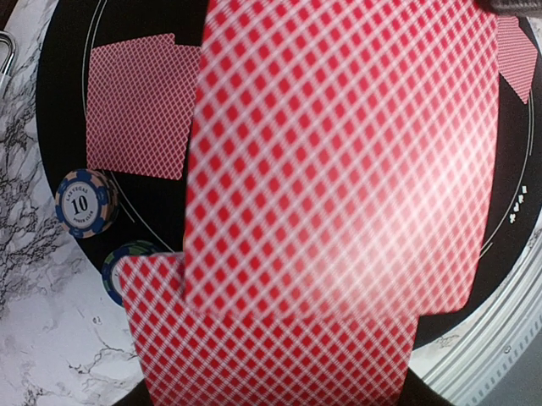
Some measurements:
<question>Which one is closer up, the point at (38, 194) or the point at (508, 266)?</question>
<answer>the point at (38, 194)</answer>
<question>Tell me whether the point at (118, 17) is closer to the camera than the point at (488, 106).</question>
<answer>no</answer>
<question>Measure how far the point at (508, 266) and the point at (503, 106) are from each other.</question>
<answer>approx. 5.9 inches</answer>
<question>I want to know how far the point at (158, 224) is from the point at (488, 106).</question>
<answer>approx. 6.8 inches</answer>
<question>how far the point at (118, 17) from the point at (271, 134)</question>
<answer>approx. 7.8 inches</answer>
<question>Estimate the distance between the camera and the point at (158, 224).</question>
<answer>approx. 6.6 inches</answer>
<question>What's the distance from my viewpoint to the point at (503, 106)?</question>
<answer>approx. 7.5 inches</answer>
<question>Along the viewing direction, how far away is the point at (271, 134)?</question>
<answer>approx. 1.8 inches</answer>
